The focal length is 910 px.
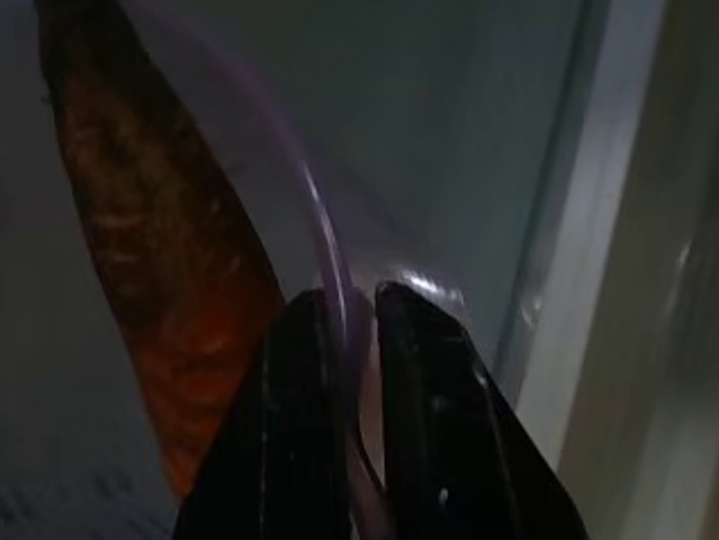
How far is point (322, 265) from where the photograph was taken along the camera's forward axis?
10.8 centimetres

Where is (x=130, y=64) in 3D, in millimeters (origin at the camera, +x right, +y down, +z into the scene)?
(-30, -27, 117)

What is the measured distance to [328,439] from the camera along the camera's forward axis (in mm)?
78

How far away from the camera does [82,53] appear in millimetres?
117

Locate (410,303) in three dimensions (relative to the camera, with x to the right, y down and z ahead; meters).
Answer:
(0.005, 0.004, 0.098)

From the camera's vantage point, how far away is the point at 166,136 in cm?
11.7

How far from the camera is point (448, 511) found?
7.4cm

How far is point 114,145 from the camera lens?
4.64 inches

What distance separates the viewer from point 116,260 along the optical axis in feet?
0.40

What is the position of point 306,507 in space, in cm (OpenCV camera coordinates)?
(-0.4, 1.9, 7.4)

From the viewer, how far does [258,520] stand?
0.238ft

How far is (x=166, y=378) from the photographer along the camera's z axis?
0.402 ft
